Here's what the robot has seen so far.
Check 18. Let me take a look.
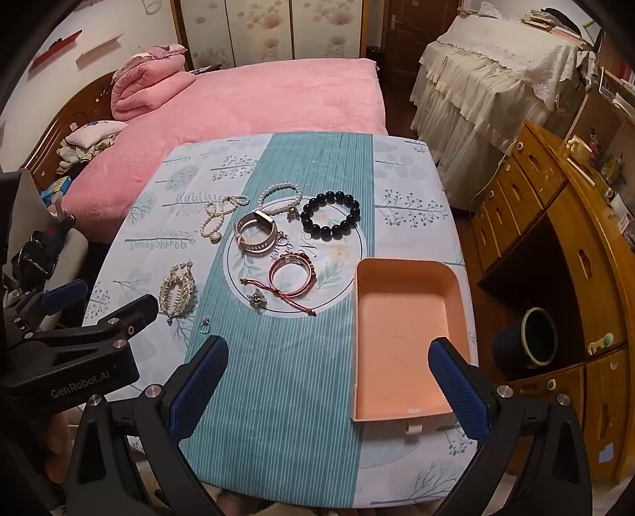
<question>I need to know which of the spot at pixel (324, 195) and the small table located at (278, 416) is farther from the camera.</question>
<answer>spot at pixel (324, 195)</answer>
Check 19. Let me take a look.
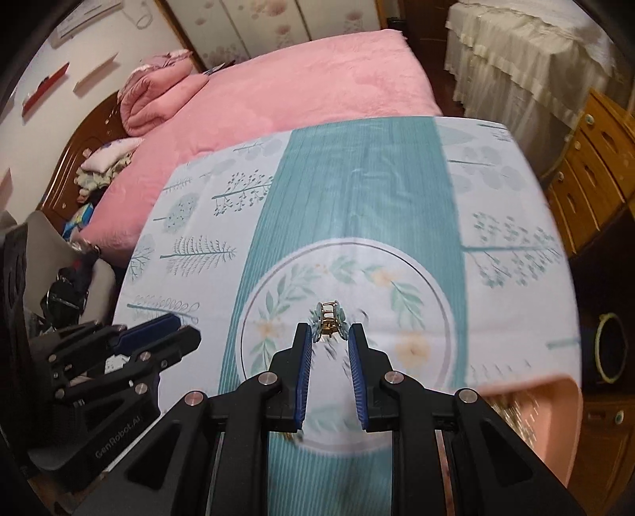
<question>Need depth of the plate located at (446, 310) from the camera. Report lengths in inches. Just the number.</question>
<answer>7.7</answer>
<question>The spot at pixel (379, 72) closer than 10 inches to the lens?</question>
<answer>Nope</answer>
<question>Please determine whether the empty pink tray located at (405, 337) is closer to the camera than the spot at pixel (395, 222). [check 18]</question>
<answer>Yep</answer>
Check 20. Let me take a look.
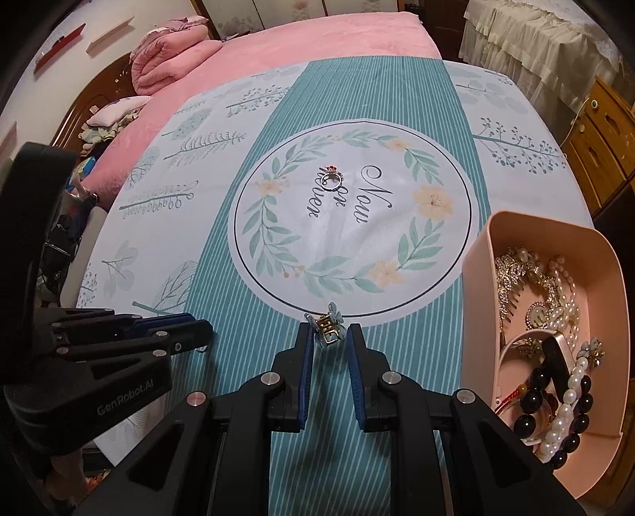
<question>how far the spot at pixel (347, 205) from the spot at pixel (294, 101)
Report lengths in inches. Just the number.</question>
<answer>7.8</answer>
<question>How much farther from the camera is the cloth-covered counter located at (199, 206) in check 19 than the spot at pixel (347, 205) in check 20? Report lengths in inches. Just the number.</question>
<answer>6.4</answer>
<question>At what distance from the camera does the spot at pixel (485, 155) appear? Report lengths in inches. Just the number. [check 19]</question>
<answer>9.9</answer>
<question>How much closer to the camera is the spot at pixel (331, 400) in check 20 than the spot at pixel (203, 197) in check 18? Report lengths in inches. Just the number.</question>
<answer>10.6</answer>
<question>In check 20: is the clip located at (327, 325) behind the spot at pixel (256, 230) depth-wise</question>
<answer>Nope</answer>
